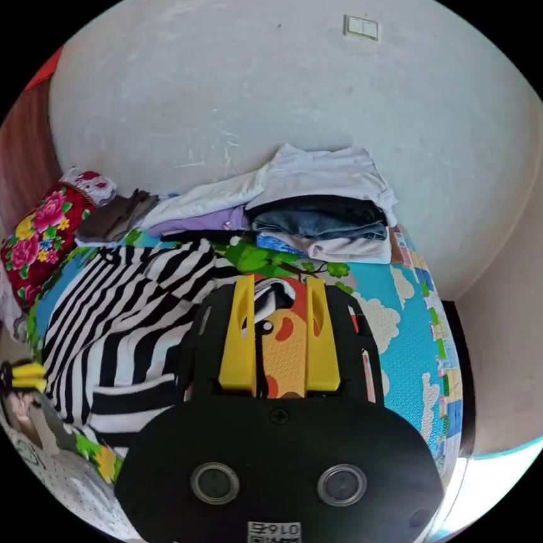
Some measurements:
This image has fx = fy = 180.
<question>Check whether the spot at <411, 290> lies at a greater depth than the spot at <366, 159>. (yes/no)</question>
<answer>no</answer>
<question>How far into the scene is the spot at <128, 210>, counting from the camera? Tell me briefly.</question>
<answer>Approximately 66.2 cm.</answer>
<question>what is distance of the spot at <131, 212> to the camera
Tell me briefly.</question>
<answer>Approximately 67.5 cm.</answer>
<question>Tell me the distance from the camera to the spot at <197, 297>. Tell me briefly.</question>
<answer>It's 39.7 cm away.</answer>
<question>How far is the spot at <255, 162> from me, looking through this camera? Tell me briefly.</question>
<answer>It's roughly 70.6 cm from the lens.</answer>
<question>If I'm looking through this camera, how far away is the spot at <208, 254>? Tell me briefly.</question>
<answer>Somewhere near 50.2 cm.</answer>
